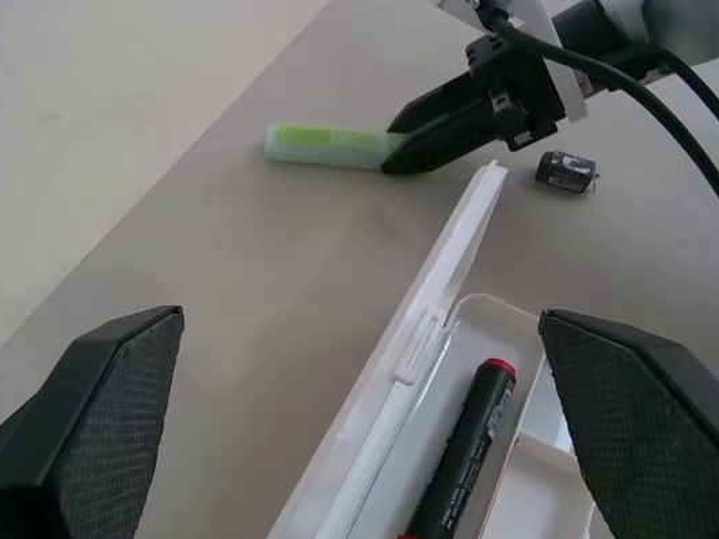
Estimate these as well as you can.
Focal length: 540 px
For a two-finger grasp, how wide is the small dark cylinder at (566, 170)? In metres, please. 0.020 metres
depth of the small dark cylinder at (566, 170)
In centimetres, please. 31.2 centimetres
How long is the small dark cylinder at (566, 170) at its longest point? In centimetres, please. 3.2 centimetres
